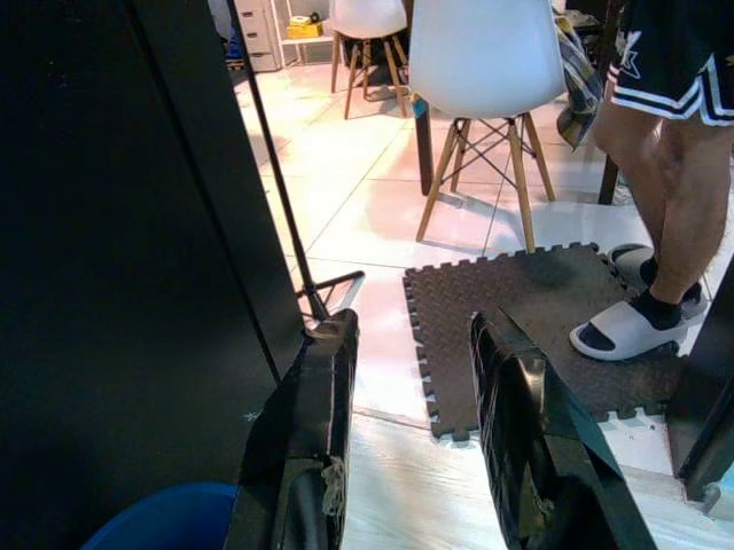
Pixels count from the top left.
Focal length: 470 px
Query: How much deeper does pixel (422, 105) sit in the image than pixel (260, 312)?
A: 93.7 centimeters
B: 199.9 centimeters
C: 20.6 centimeters
D: 43.9 centimeters
Result: D: 43.9 centimeters
Query: How much deeper does pixel (617, 329) sit in the image than pixel (507, 509)?
A: 86.3 centimeters
B: 138.4 centimeters
Result: A: 86.3 centimeters
Query: How far is pixel (630, 418) away from pixel (153, 25)?
A: 99.9 centimeters
B: 151.2 centimeters
Result: A: 99.9 centimeters
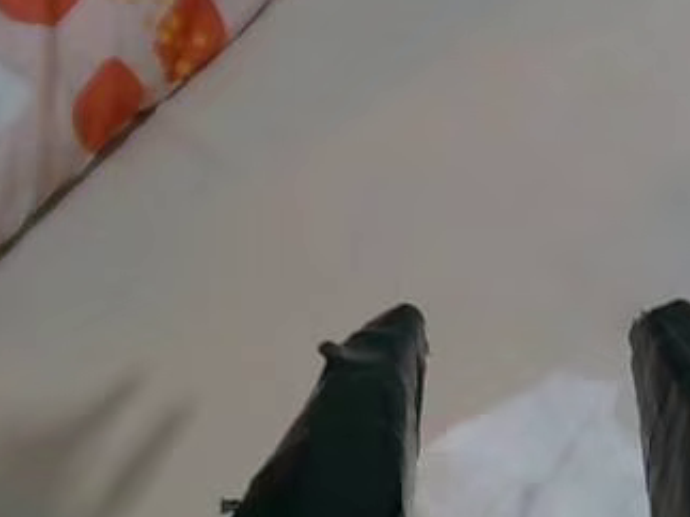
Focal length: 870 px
Query: How much deeper does pixel (118, 436) sit in the image than the tissue @ (543, 488)?
A: 5.9 centimeters
B: 11.9 centimeters
Result: B: 11.9 centimeters
Query: How far is the tissue @ (543, 488) away from pixel (184, 240)?
A: 27.1 centimeters
B: 15.1 centimeters
Result: A: 27.1 centimeters
